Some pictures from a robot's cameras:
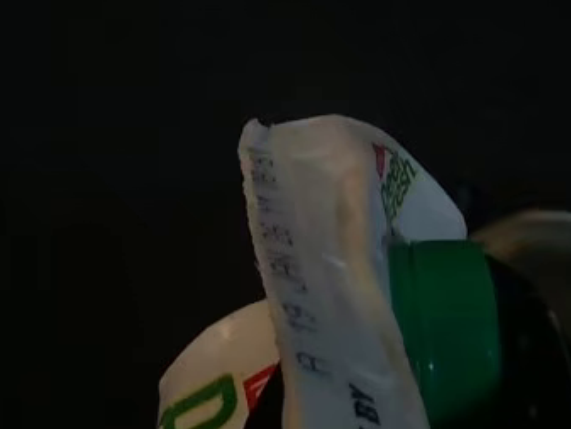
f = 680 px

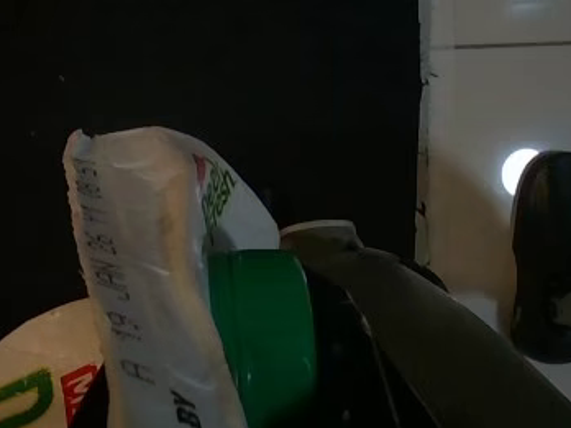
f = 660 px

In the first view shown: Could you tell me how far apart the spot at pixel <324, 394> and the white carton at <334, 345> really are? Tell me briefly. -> Roughly 0.5 centimeters.
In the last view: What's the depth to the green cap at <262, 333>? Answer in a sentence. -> Its depth is about 8.0 centimeters.
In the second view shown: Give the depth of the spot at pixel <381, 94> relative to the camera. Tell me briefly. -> Looks like 60.0 centimeters.
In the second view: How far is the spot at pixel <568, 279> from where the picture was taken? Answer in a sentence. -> I'd estimate 59.5 centimeters.
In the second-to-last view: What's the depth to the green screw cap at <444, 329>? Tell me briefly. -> Roughly 7.6 centimeters from the viewpoint.
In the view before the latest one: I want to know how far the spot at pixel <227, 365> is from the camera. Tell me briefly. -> Around 11.6 centimeters.
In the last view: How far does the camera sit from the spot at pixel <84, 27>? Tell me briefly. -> 56.9 centimeters or so.
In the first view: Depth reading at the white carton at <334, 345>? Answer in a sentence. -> The camera is 6.8 centimeters from the white carton at <334, 345>.
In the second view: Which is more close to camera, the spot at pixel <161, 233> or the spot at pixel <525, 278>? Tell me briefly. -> The spot at pixel <161, 233>, I think.
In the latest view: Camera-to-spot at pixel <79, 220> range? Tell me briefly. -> Depth: 7.7 centimeters.
